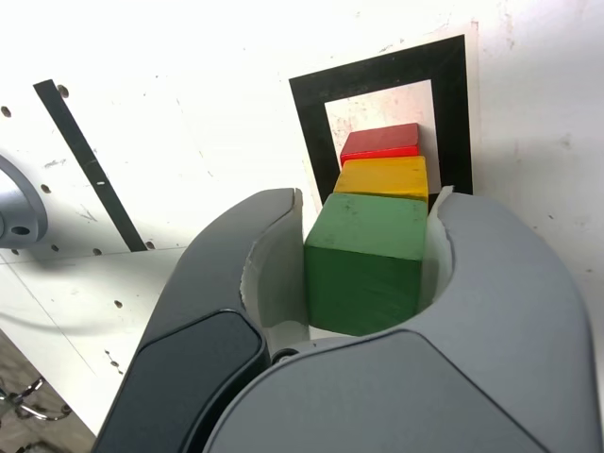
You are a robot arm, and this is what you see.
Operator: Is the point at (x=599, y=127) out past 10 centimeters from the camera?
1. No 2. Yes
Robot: 2. Yes
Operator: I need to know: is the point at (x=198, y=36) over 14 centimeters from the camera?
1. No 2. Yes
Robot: 2. Yes
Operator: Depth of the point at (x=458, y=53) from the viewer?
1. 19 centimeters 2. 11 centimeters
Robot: 1. 19 centimeters
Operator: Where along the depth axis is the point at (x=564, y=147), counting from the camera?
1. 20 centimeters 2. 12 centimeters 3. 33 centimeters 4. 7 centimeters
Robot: 1. 20 centimeters
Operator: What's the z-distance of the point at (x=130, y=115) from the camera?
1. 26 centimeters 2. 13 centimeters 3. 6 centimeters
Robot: 1. 26 centimeters
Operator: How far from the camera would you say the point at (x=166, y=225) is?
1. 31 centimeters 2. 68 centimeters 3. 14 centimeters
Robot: 1. 31 centimeters
